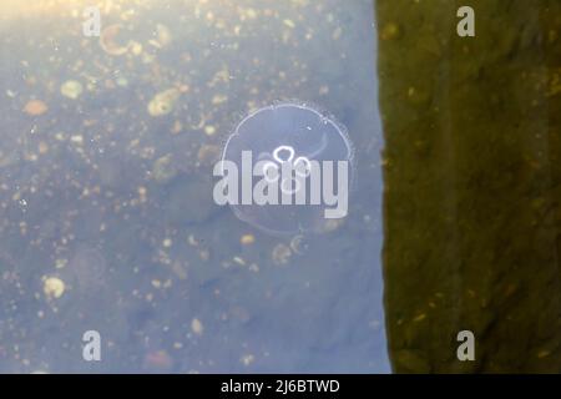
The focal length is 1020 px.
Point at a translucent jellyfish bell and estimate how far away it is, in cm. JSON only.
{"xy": [294, 150], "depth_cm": 132.0}
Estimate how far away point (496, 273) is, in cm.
132.7
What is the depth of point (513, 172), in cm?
133.0
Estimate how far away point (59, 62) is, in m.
1.327
